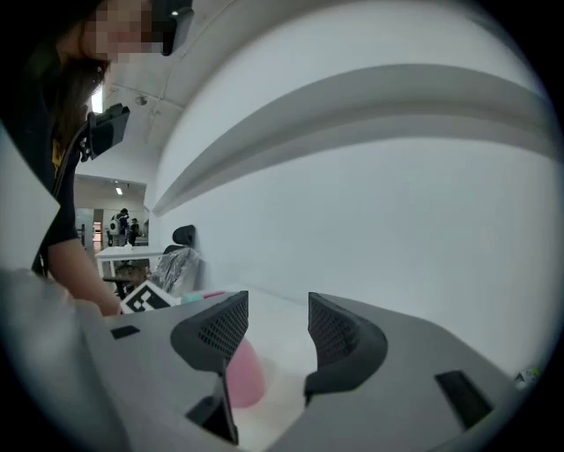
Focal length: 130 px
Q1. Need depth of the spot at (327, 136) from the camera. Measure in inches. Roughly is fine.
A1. 16 inches

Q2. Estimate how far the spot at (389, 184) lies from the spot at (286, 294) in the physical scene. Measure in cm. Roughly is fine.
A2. 51 centimeters

